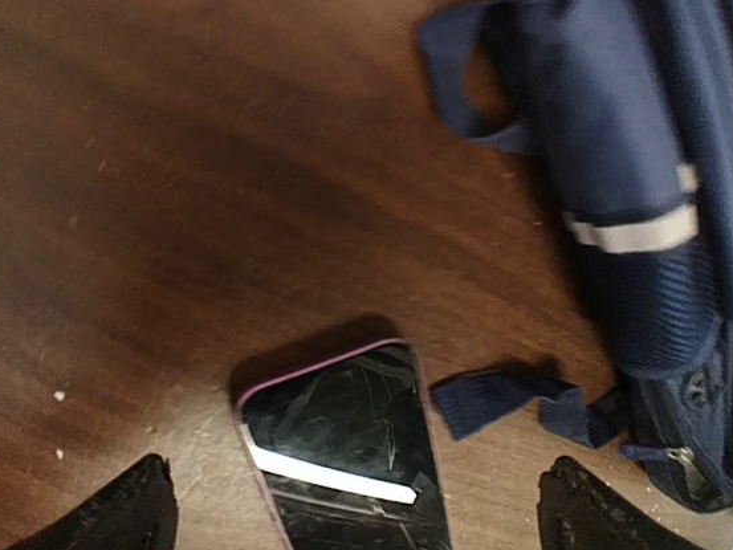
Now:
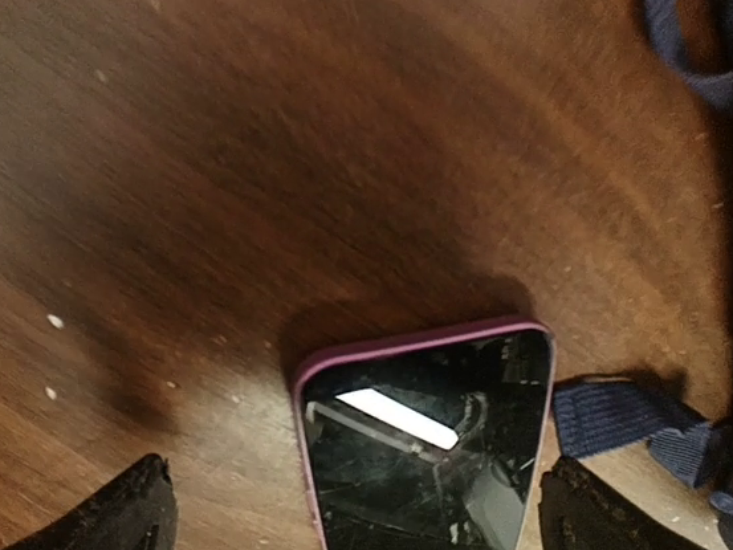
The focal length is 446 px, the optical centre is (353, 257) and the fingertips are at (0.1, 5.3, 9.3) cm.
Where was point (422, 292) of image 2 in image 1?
[310, 333]
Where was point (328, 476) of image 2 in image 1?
[277, 480]
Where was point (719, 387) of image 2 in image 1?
[593, 363]
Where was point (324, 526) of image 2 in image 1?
[284, 525]
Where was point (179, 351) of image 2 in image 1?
[152, 403]
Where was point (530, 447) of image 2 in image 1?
[424, 432]
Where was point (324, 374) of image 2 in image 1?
[252, 398]
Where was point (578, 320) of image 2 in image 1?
[435, 333]
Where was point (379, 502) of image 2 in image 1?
[319, 494]
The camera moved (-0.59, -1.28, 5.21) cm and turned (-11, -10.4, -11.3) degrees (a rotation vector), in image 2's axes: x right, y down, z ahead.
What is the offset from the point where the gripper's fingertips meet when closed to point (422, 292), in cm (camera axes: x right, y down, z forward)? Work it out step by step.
Same point in image 1: (310, 333)
Lens distortion: small
Corrected for the turn = (310, 333) rotated by (11, 10.4, 11.3) degrees = (385, 245)
Parallax in y = 245 - 292 = -47 px
Pixels from centre = 245 - 257 = -12 px
Depth = (focal length × move down - pixels from centre × move ahead) / parallax = (446 × (-1.28) - (-12) × 5.21) / (-47) = (-570.88 - (-62.52)) / (-47) = -508.36 / (-47) = 10.8 cm
Right of the camera = (x - centre x) × depth / focal length = (422 - 353) × 10.8 / 446 = 1.7 cm
Down from the camera = (y - centre y) × depth / focal length = (292 - 257) × 10.8 / 446 = 0.8 cm
Offset = (right, down, depth) - fingertips = (1.7, 0.8, 10.8) - (0.1, 5.3, 9.3) = (1.6, -4.5, 1.5) cm
Would closing now pinch that exact spot? no
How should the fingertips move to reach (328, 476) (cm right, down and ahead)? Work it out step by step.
Same point in image 1: (277, 480)
Lens distortion: large, but it mostly cancels out here
Corrected for the turn = (277, 480) rotated by (11, 10.4, 11.3) degrees = (330, 369)
Parallax in y = 369 - 476 = -107 px
Pixels from centre = 369 - 257 = 112 px
Depth = (focal length × move down - pixels from centre × move ahead) / parallax = (446 × (-1.28) - 112 × 5.21) / (-107) = (-570.88 - 583.52) / (-107) = -1154.4 / (-107) = 10.8 cm
Right of the camera ≈ -0.7 cm
Down from the camera ≈ 5.8 cm
Offset = (right, down, depth) - fingertips = (-0.7, 5.8, 10.8) - (0.1, 5.3, 9.3) = (-0.8, 0.5, 1.5) cm
Would closing now pinch that exact spot? maybe
